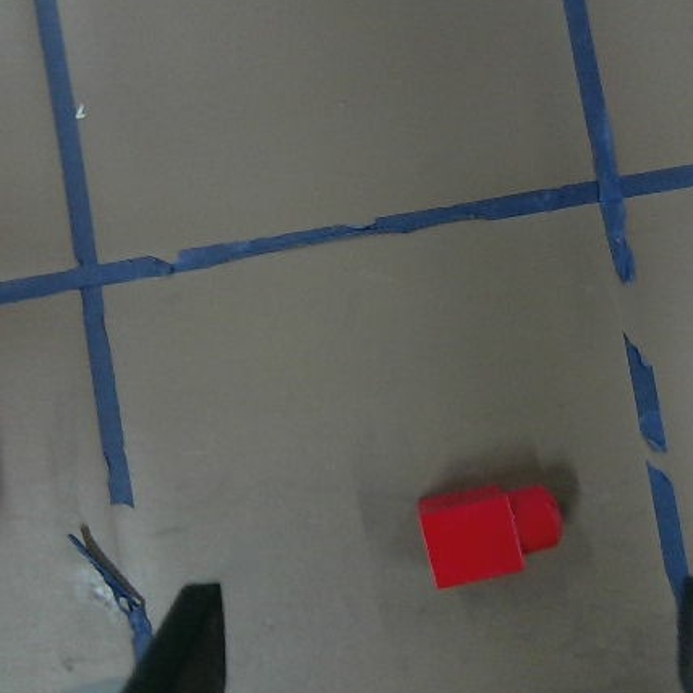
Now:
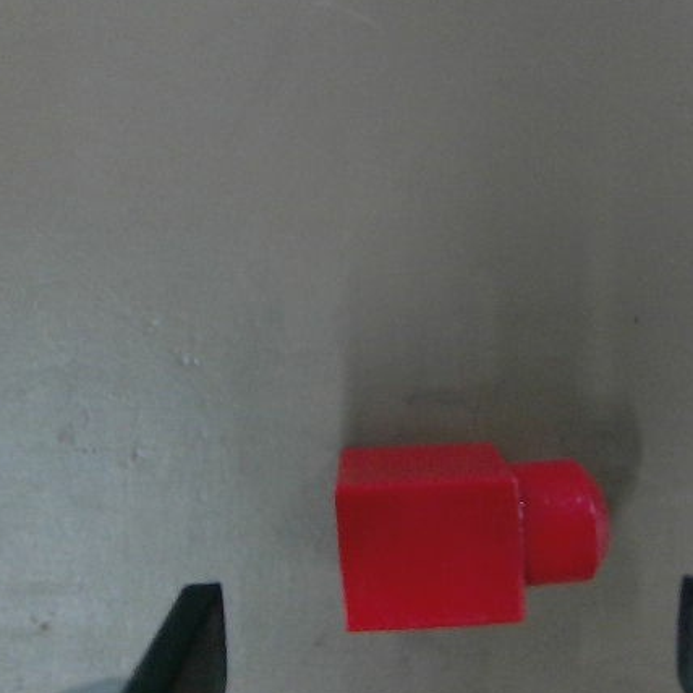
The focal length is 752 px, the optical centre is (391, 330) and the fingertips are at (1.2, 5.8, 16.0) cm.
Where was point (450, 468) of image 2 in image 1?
[475, 499]
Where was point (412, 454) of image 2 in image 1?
[454, 495]
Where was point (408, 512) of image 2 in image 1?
[457, 523]
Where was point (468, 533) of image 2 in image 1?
[489, 529]
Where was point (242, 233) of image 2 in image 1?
[346, 396]
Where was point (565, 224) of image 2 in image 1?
[512, 364]
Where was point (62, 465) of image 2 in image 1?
[270, 534]
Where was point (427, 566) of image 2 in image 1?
[471, 549]
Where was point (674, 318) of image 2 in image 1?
[579, 401]
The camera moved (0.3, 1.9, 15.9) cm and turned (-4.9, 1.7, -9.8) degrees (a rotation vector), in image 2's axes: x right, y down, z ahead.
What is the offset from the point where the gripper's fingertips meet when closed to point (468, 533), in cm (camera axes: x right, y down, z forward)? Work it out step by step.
Match in image 1: (489, 529)
Lens distortion: small
With the camera's turn undone = (489, 529) rotated by (4.9, -1.7, 9.8) degrees = (436, 473)
Shift in y = 473 - 533 = -60 px
Pixels from centre = 473 - 330 = 143 px
Depth = (focal length * move down - pixels from centre * move ahead) / shift = (752 * 1.9 - 143 * 15.9) / (-60) = (1428.8 - 2273.7) / (-60) = -844.9 / (-60) = 14.1 cm
Right of the camera = (x - centre x) * depth / focal length = (468 - 391) * 14.1 / 752 = 1.4 cm
Down from the camera = (y - centre y) * depth / focal length = (533 - 330) * 14.1 / 752 = 3.8 cm
Offset = (right, down, depth) - fingertips = (1.4, 3.8, 14.1) - (1.2, 5.8, 16.0) = (0.2, -2.0, -1.9) cm
Between the fingers? no
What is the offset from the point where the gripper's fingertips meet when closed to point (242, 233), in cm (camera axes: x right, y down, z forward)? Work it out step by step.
Match in image 1: (346, 396)
Lens distortion: small
With the camera's turn undone = (346, 396) rotated by (4.9, -1.7, 9.8) degrees = (319, 321)
Shift in y = 321 - 233 = 88 px
Pixels from centre = 321 - 330 = -9 px
Depth = (focal length * move down - pixels from centre * move ahead) / shift = (752 * 1.9 - (-9) * 15.9) / 88 = (1428.8 - (-143.1)) / 88 = 1571.9 / 88 = 17.9 cm
Right of the camera = (x - centre x) * depth / focal length = (242 - 391) * 17.9 / 752 = -3.5 cm
Down from the camera = (y - centre y) * depth / focal length = (233 - 330) * 17.9 / 752 = -2.3 cm
Offset = (right, down, depth) - fingertips = (-3.5, -2.3, 17.9) - (1.2, 5.8, 16.0) = (-4.7, -8.1, 1.9) cm
Between the fingers? no
